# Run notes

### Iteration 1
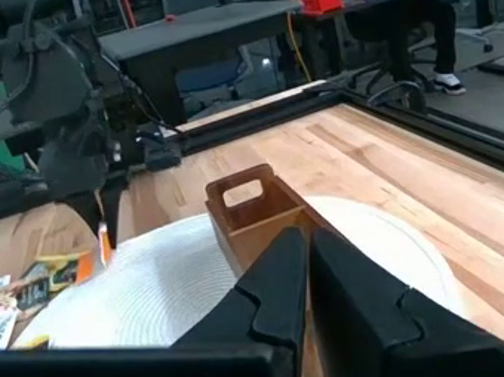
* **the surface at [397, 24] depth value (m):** 2.80
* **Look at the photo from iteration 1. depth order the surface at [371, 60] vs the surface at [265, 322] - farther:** surface at [371, 60]

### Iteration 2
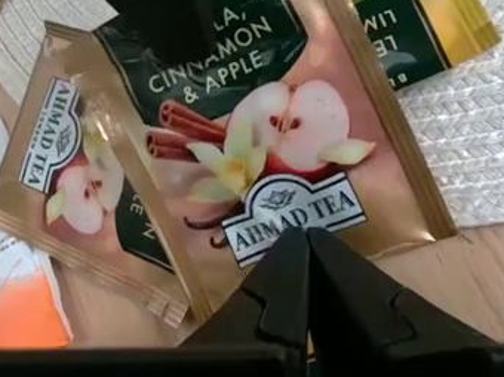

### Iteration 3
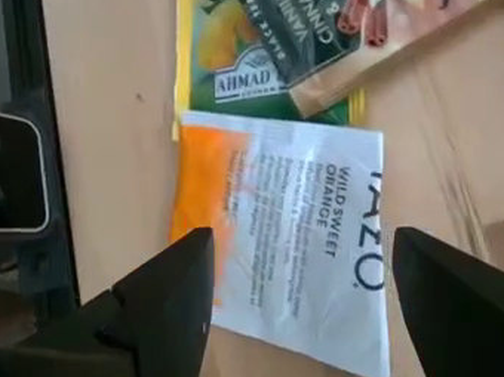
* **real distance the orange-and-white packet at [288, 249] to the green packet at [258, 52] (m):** 0.06
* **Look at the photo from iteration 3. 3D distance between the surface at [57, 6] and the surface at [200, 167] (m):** 0.10
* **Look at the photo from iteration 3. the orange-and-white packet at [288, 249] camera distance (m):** 0.15

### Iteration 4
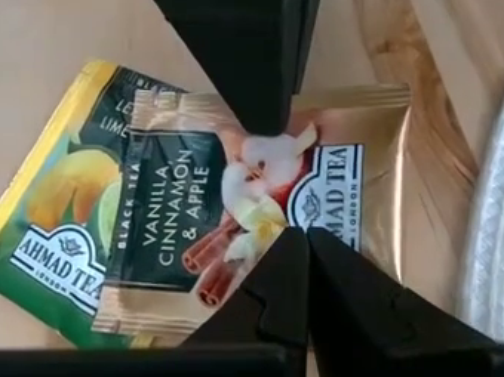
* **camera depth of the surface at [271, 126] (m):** 0.11
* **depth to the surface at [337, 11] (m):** 0.11
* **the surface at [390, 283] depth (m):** 0.08
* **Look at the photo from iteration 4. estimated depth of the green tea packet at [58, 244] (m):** 0.11
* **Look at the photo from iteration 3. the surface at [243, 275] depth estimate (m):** 0.15
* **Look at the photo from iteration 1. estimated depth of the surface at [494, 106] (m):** 2.93
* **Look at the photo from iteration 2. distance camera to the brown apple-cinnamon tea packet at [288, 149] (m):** 0.11
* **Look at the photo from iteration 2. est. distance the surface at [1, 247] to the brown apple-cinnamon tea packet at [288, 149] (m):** 0.09
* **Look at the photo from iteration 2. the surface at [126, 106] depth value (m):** 0.12
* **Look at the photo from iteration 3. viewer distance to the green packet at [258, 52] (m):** 0.15
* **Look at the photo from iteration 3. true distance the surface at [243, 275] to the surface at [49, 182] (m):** 0.08
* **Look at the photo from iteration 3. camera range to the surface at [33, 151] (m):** 0.18
